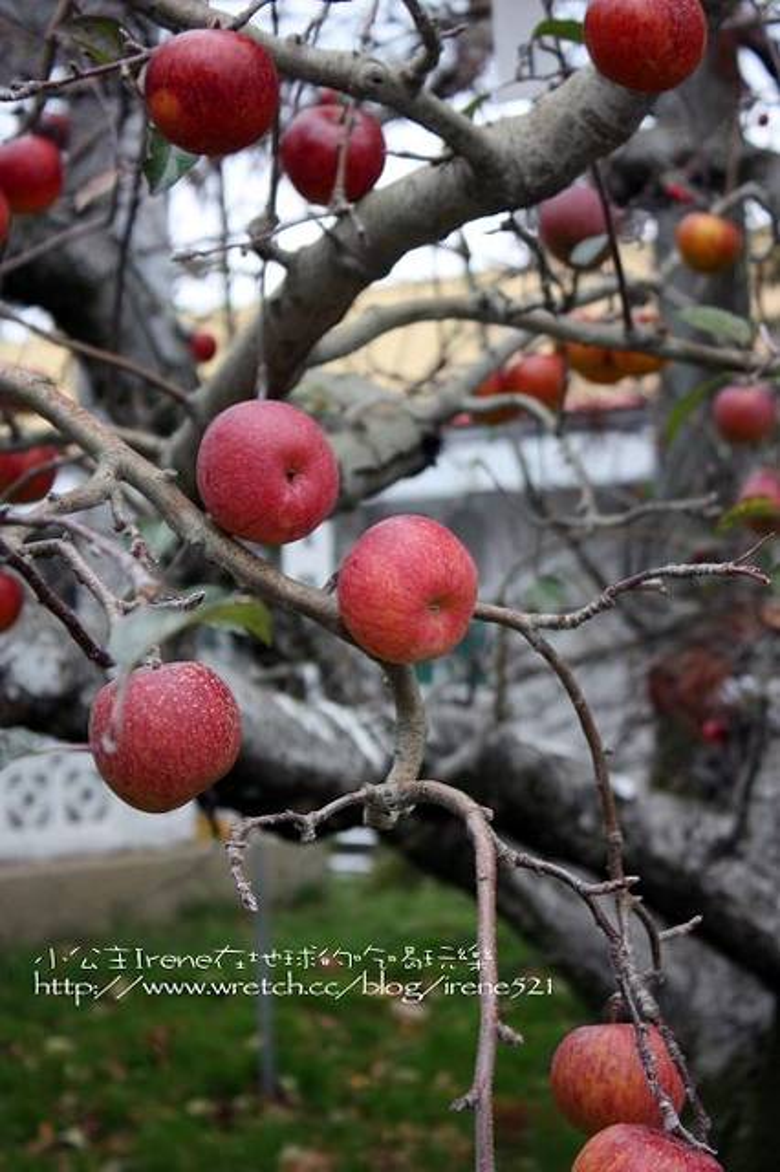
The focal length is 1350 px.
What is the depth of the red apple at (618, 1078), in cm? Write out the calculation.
Edge pixels: (550, 1080), (682, 1080)
Real size ≈ 9.1 cm
Size in pixels = 682 - 550 = 132 px
Depth = focal length * real size / size in pixels = 1350 * 9.1 / 132 = 93.1 cm
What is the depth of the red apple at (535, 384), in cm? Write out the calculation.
Edge pixels: (503, 381), (567, 381)
Real size ≈ 11.7 cm
Size in pixels = 567 - 503 = 64 px
Depth = focal length * real size / size in pixels = 1350 * 11.7 / 64 = 246.8 cm
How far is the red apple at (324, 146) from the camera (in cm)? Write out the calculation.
Edge pixels: (279, 153), (386, 153)
Real size ≈ 11.3 cm
Size in pixels = 386 - 279 = 107 px
Depth = focal length * real size / size in pixels = 1350 * 11.3 / 107 = 142.6 cm
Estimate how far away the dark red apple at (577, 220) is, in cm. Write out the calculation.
Edge pixels: (579, 180), (579, 270)
Real size ≈ 12.7 cm
Size in pixels = 270 - 180 = 90 px
Depth = focal length * real size / size in pixels = 1350 * 12.7 / 90 = 190.5 cm
